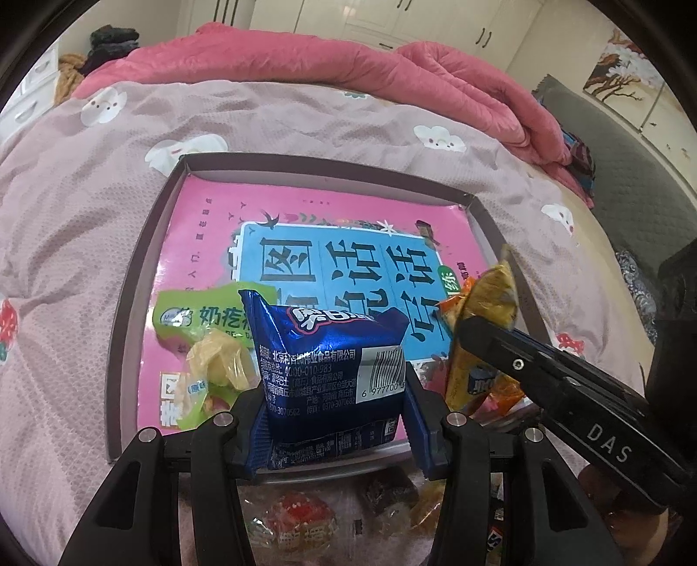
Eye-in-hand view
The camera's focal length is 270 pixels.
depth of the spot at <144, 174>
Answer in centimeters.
Somewhere near 17.3 cm.
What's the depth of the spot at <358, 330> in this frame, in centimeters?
Maybe 9.1 cm.
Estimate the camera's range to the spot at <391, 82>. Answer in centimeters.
Its depth is about 48.4 cm.
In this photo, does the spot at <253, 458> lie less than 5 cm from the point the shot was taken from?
No
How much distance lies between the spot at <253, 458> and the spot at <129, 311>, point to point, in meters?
That's roughly 0.110 m.
